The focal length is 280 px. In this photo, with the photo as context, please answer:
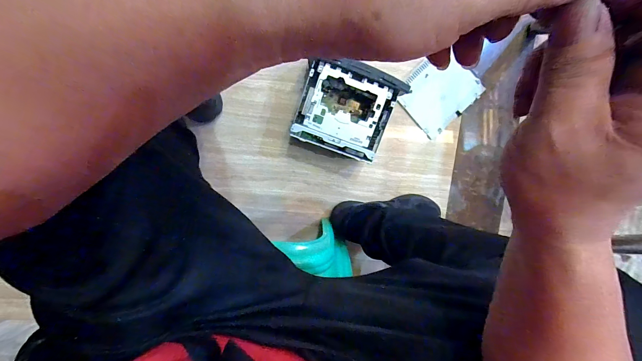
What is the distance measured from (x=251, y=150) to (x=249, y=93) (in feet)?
0.412

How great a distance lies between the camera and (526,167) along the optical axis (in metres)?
0.136

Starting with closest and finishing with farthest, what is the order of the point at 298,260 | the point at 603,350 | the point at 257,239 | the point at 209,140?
the point at 603,350 → the point at 257,239 → the point at 298,260 → the point at 209,140

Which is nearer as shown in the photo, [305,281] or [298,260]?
[305,281]

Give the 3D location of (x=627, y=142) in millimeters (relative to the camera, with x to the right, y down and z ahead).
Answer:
(123, -15, 112)

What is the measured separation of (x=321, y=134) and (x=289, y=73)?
0.566 ft

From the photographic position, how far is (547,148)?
0.417 feet

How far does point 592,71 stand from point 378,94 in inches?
17.53

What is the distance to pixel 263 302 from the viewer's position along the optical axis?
0.319 metres

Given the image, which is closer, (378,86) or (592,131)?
(592,131)

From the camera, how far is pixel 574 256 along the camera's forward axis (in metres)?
0.148

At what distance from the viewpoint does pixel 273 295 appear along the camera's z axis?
1.078 feet

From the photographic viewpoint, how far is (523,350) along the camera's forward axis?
8.08 inches

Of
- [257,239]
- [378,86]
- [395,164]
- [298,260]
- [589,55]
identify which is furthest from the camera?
[395,164]

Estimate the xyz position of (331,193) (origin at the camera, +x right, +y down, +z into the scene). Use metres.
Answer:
(0.025, 0.031, 0.679)

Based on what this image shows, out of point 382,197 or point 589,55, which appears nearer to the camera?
point 589,55

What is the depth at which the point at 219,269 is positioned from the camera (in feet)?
0.954

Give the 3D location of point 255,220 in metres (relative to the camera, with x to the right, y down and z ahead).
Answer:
(-0.156, 0.095, 0.660)

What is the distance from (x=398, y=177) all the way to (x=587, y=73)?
1.892ft

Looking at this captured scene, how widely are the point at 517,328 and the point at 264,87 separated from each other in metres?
0.581

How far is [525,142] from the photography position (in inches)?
5.34

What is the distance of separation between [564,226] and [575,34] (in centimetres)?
9.0

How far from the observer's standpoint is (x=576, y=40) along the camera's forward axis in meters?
0.117
